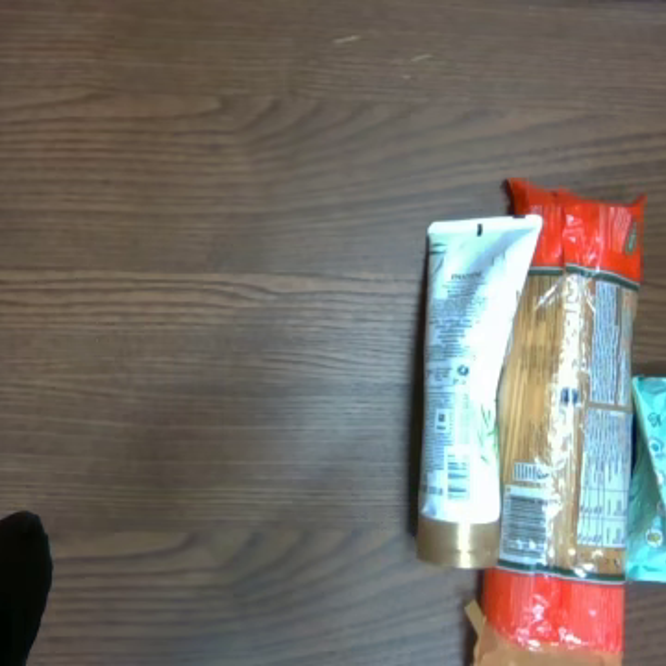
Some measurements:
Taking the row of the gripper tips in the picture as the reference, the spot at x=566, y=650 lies below it.
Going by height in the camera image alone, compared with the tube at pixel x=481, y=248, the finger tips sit lower.
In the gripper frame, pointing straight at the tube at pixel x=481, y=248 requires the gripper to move down.
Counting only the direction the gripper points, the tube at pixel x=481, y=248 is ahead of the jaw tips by 28.8 cm.
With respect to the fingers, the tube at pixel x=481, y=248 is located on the right.
